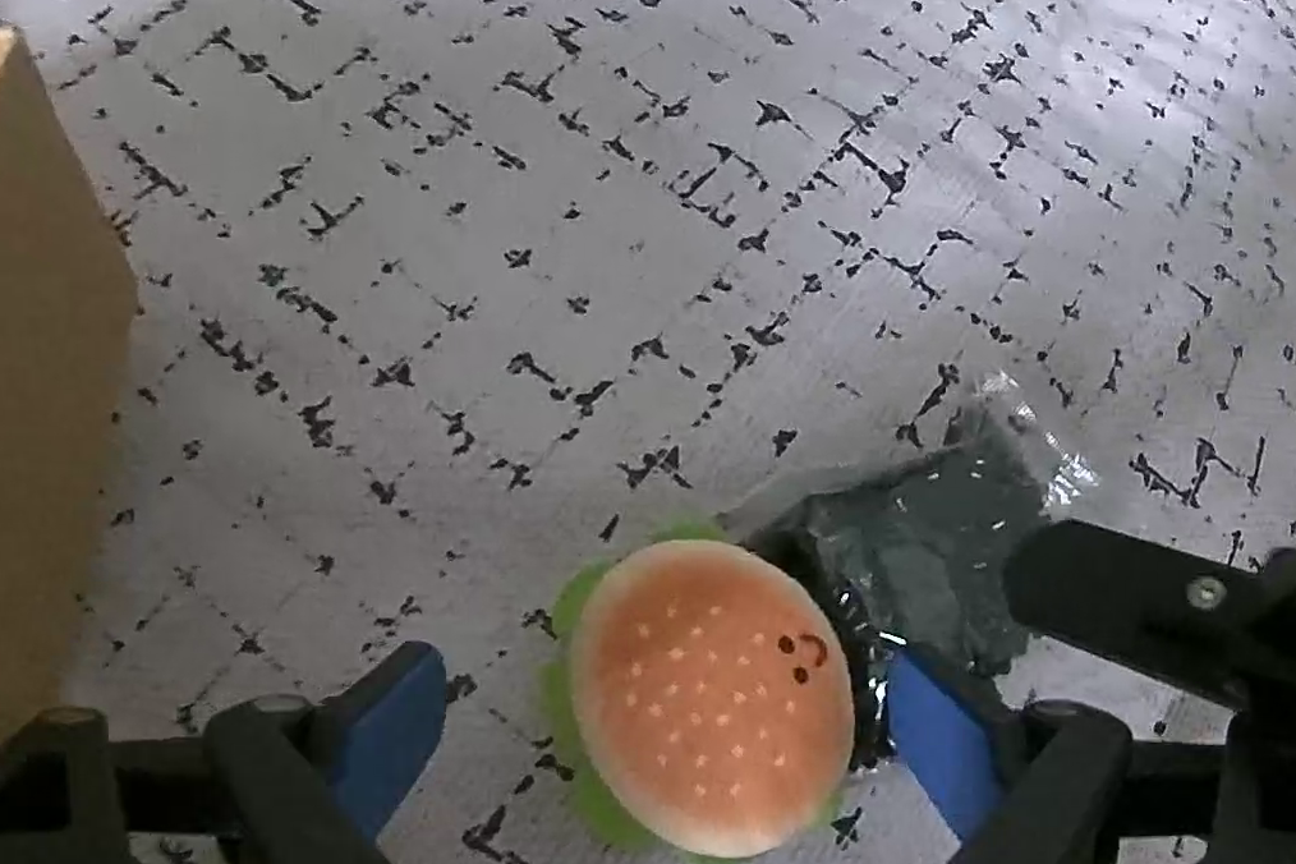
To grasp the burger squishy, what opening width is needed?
1.9 inches

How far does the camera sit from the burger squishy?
6.3 inches

